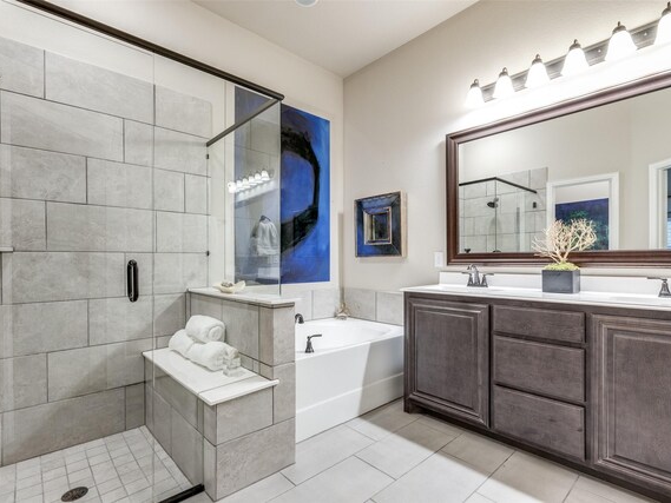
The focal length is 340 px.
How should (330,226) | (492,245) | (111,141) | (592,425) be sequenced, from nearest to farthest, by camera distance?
(592,425), (111,141), (492,245), (330,226)

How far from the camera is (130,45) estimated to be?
200cm

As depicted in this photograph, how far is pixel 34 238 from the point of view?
5.97 ft

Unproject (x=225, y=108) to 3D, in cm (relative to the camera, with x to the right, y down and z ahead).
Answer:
(-83, -107, 257)

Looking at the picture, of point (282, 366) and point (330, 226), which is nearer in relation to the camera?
point (282, 366)

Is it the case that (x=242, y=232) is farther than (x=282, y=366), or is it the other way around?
(x=242, y=232)

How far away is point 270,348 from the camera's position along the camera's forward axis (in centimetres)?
176

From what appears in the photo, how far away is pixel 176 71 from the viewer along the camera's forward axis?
227 centimetres

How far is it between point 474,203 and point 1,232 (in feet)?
9.43

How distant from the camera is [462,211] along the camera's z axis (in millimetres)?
2623

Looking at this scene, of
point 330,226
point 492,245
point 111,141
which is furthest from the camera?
point 330,226

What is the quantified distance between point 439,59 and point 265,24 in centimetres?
144

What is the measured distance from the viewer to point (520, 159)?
235 centimetres

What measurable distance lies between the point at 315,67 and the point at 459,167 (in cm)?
179

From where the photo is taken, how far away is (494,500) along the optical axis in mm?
1549

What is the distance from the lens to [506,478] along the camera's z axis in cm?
169

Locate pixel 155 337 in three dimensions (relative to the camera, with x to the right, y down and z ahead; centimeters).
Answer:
(-117, 56, 221)

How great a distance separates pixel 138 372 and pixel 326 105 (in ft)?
9.33

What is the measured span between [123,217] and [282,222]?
4.08ft

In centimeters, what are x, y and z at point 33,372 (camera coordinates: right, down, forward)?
(-163, 65, 184)

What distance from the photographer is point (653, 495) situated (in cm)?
153

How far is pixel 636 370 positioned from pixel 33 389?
9.71 feet

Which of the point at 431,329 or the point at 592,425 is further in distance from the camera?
the point at 431,329
